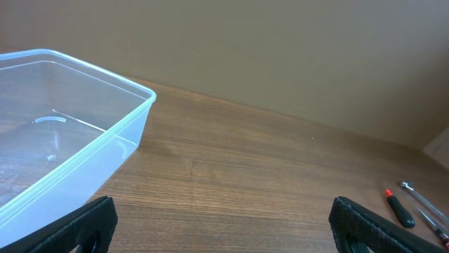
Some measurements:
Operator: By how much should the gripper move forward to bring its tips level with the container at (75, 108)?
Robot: 26.9 cm or so.
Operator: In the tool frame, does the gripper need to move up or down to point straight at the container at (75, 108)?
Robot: The gripper should go down.
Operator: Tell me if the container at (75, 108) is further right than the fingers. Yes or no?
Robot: no
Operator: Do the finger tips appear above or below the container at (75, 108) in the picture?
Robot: The finger tips appear below the container at (75, 108) in the picture.
